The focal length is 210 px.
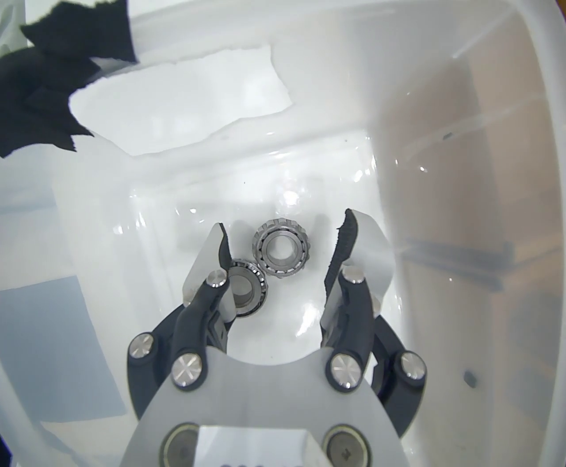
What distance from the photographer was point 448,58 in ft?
0.231

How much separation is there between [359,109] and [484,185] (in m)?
0.070

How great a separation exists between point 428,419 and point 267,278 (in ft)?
0.535

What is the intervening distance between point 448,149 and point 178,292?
0.176 metres

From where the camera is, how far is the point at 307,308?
151mm

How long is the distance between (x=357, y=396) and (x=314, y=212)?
0.350ft

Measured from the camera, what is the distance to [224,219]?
144mm

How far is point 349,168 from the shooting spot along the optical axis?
0.466 feet

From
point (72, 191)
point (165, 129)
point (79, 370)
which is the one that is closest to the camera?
point (165, 129)

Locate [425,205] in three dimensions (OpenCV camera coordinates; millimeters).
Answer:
(81, -10, 110)

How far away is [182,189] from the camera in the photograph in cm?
14.2

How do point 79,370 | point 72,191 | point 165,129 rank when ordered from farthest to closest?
point 79,370
point 72,191
point 165,129

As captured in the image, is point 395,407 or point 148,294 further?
point 148,294

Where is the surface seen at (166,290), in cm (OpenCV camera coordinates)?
(-7.7, 4.7, 14.7)

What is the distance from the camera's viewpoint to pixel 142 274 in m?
0.144

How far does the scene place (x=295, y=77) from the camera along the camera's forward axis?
71 millimetres

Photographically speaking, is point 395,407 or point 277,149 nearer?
point 395,407

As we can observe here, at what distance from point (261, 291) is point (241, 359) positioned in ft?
0.206

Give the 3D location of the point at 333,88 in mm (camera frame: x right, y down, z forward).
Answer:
(24, -55, 84)

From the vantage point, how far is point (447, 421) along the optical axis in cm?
12.1

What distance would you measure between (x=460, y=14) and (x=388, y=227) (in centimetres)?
11.5

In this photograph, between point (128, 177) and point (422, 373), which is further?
point (128, 177)

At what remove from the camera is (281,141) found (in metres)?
0.136
